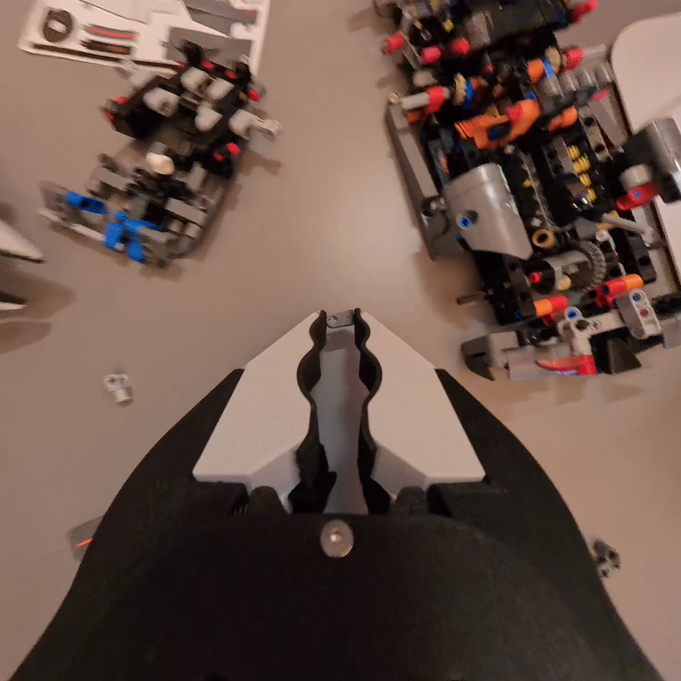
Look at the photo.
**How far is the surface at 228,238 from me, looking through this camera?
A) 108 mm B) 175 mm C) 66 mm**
B) 175 mm

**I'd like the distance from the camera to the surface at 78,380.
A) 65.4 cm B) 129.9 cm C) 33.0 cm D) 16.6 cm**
D) 16.6 cm

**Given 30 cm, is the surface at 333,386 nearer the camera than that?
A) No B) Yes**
B) Yes

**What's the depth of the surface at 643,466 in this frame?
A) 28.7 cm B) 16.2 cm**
B) 16.2 cm

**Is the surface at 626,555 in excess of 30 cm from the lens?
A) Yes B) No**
B) No

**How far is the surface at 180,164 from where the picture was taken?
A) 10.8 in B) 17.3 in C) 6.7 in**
C) 6.7 in

